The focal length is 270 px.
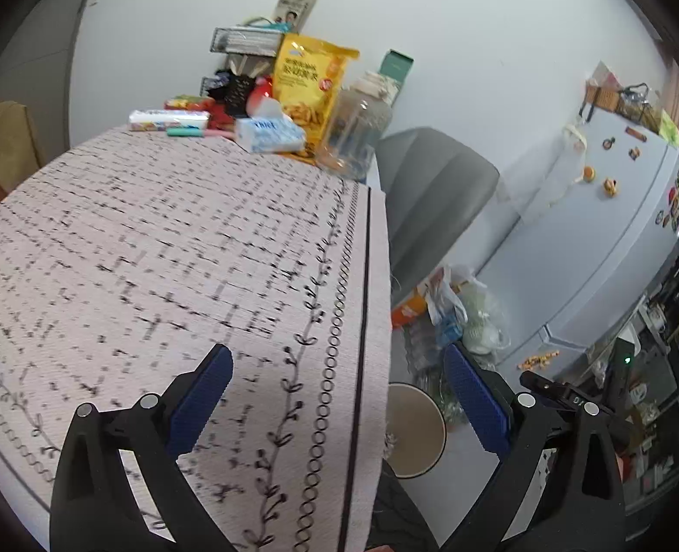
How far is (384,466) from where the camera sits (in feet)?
1.101

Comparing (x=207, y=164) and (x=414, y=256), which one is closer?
(x=207, y=164)

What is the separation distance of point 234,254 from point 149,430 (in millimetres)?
245

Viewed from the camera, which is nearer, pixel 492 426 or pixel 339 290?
pixel 492 426

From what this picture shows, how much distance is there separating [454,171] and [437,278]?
55.7 cm

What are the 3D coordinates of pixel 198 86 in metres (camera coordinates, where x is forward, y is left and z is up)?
(0.768, 0.571, 0.768)

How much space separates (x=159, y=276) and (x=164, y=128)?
440mm

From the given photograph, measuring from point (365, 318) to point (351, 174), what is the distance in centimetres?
35.3

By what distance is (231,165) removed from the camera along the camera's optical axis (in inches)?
16.46

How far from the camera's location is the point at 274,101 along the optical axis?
449 mm

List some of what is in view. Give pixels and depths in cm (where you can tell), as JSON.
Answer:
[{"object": "clear jar", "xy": [353, 128]}, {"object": "tissue pack", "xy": [269, 133], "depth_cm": 46.5}, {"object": "yellow snack bag", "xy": [311, 79], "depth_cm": 54.4}, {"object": "patterned tablecloth", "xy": [163, 253], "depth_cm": 23.9}]

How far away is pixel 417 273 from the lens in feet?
2.344

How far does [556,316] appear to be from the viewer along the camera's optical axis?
2.281ft

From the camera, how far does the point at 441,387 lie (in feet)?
3.085

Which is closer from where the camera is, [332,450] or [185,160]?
[332,450]

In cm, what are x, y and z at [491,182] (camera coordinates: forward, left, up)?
(60.4, -41.0, 24.9)

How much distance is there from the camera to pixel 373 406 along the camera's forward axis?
213 mm

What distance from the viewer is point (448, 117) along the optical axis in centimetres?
79.4
